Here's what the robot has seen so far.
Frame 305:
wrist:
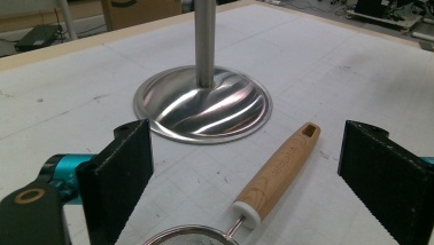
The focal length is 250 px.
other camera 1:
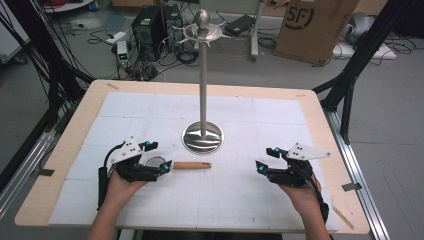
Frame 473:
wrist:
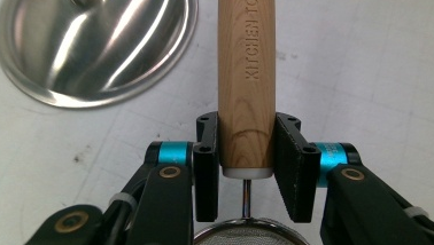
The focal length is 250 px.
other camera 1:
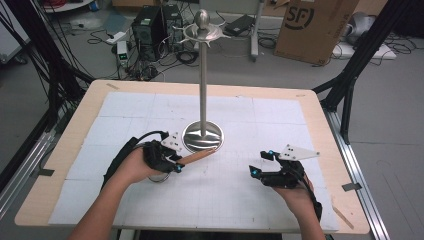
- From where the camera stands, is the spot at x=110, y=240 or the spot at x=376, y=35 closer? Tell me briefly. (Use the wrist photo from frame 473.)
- Closer: the spot at x=110, y=240
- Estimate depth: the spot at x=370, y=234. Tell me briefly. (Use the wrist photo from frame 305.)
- Roughly 6.4 in.
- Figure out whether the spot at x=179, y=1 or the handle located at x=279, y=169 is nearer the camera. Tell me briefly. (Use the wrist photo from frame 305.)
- Should be the handle located at x=279, y=169.
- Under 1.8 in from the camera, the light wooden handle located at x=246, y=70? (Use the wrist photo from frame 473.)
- No
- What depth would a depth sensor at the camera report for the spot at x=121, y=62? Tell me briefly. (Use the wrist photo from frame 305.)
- Close to 13.1 in.
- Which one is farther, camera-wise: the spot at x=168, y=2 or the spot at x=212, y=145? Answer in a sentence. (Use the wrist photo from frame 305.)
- The spot at x=168, y=2 lies farther out.
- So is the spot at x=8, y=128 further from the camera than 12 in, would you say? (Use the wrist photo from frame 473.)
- No
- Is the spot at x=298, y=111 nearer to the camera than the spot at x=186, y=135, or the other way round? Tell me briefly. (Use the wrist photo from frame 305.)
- Closer: the spot at x=186, y=135
